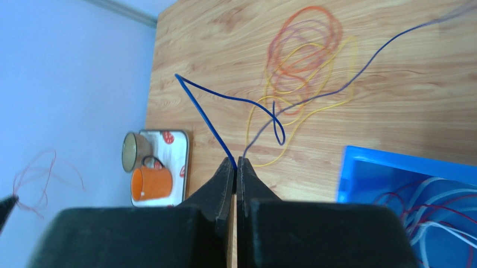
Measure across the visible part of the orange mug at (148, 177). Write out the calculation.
Physical size ~ 11.3 cm
Edge pixels: (131, 179), (171, 176)
Size in the image = sqrt((171 - 131)**2 + (179 - 176)**2) = 40 px
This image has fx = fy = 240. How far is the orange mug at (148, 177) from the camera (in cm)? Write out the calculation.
Distance = focal length * physical size / size in the image = 240 * 11.3 / 40 = 67.8 cm
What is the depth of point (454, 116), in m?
0.250
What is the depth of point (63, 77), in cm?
74.5
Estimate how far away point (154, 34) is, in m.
0.917
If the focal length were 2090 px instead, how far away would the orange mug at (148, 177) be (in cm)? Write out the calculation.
Distance = focal length * physical size / size in the image = 2090 * 11.3 / 40 = 590.4 cm
